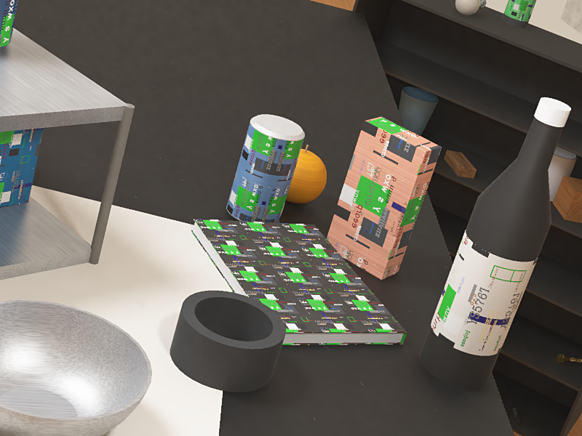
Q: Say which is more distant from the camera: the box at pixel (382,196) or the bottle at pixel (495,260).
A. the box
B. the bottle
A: A.
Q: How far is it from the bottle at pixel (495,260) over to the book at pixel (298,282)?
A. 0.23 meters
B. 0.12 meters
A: A.
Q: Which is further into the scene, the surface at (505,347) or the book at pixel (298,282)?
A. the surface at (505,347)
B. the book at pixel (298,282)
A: A.
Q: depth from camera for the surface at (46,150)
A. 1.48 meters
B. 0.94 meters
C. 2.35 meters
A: A.
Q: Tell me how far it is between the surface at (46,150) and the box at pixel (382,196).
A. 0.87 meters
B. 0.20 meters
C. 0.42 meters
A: C.
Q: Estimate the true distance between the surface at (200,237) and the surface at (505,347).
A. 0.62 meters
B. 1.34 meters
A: B.
